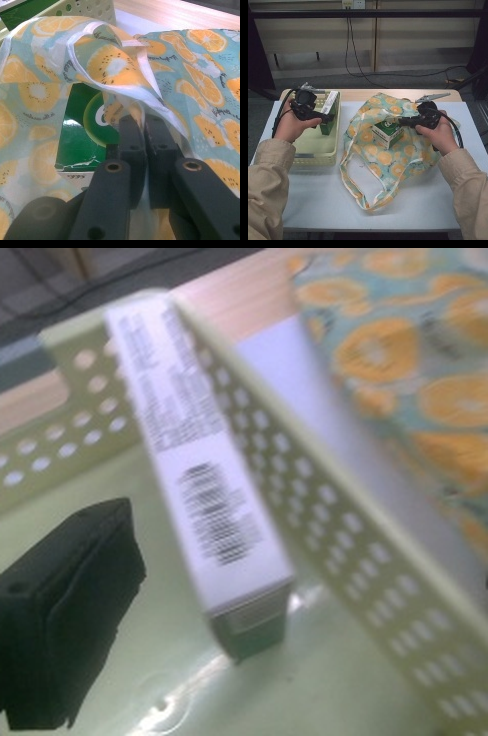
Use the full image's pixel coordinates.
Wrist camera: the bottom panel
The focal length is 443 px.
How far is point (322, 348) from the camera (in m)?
0.295
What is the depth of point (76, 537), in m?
0.077
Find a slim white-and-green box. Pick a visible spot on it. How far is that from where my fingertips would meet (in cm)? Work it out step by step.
Where the fingertips would meet: pixel (308, 521), depth ≈ 11.4 cm
Slim white-and-green box: pixel (210, 500), depth ≈ 14.2 cm
Ahead = object depth - fingertip depth = 14.2 - 11.4 = 2.8 cm
Right of the fingertips ≈ -2.9 cm
Down from the fingertips ≈ -0.5 cm
Total distance = √(ahead² + right² + down²) = √(2.8² + (-2.9)² + (-0.5)²) = 4.1 cm
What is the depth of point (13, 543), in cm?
23.4
